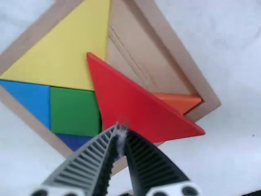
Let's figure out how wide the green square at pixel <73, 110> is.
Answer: 35 mm
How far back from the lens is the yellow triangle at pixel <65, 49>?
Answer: 120 mm
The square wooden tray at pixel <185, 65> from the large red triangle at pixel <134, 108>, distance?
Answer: 46 mm
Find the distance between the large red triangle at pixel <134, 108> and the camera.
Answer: 127 mm
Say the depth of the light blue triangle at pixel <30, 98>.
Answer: 130 mm
